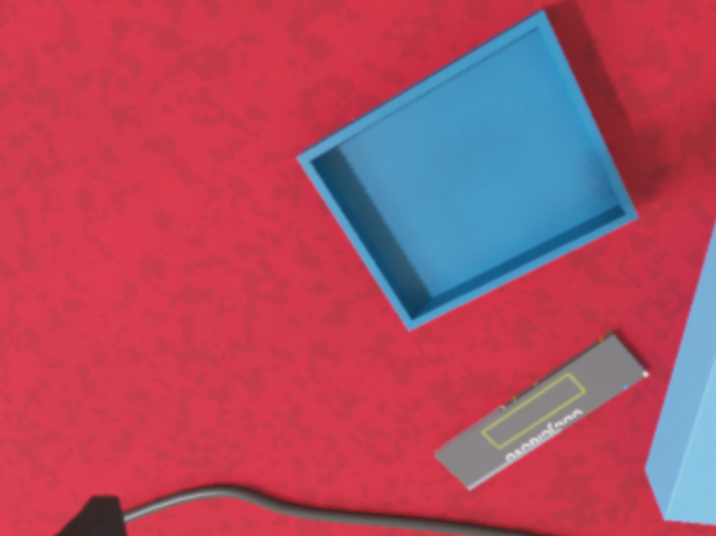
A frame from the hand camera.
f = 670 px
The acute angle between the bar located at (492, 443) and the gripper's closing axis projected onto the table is 40°.
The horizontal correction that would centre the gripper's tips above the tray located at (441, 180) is 1 inch.
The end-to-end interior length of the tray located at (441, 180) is 3 inches.
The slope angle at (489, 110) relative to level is 0°.
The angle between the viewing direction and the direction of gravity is 24°.
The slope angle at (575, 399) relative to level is 0°.
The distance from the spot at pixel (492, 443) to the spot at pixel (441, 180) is 4 inches.
